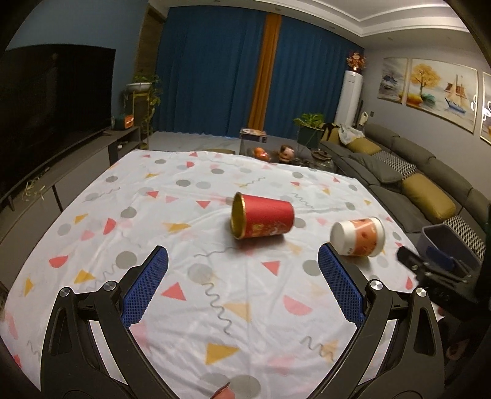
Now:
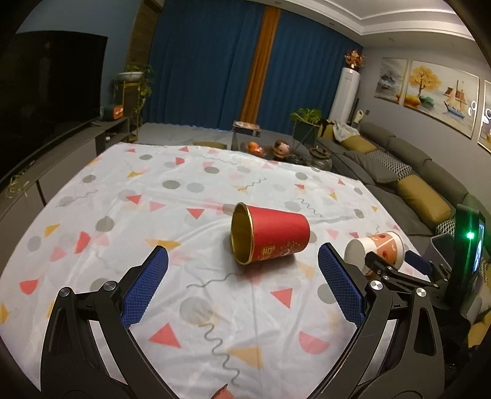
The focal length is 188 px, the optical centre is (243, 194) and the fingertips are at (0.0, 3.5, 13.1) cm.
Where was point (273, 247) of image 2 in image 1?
[261, 224]
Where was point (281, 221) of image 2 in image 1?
[269, 206]
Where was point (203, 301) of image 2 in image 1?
[206, 266]
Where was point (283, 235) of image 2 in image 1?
[270, 216]
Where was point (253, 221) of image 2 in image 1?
[245, 205]
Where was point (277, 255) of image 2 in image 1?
[267, 232]
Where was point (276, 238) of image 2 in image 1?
[264, 217]
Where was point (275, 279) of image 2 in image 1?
[266, 253]
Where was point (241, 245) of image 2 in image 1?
[238, 225]
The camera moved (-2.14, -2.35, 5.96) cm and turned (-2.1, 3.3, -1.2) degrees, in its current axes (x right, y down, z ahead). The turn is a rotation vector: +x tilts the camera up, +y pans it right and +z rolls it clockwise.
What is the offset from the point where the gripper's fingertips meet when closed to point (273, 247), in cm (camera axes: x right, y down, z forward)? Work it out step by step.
Same point in image 1: (261, 224)
Lens distortion: small
Corrected for the turn = (261, 224) rotated by (2.1, -3.3, 1.2) degrees = (250, 217)
Disparity in y = 217 - 247 = -30 px
Pixels from centre = 217 - 194 = 23 px
Depth = (focal length × move down - pixels from centre × move ahead) / disparity = (188 × (-2.35) - 23 × 5.96) / (-30) = (-441.8 - 137.08) / (-30) = -578.88 / (-30) = 19.3 cm
Right of the camera ≈ 3.1 cm
Down from the camera ≈ 5.6 cm
From the fingertips = (right, down, depth) - fingertips = (3.1, 5.6, 19.3) - (0.0, 3.5, 13.1) = (3.1, 2.1, 6.2) cm
Between the fingers? no
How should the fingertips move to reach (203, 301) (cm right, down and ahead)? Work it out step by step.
Same point in image 1: (206, 266)
Lens distortion: too large to triangulate
Depth ≈ 15.8 cm
Right of the camera ≈ -3.9 cm
Down from the camera ≈ 10.4 cm
From the fingertips = (right, down, depth) - fingertips = (-3.9, 10.4, 15.8) - (0.0, 3.5, 13.1) = (-3.9, 6.9, 2.7) cm
Between the fingers? no
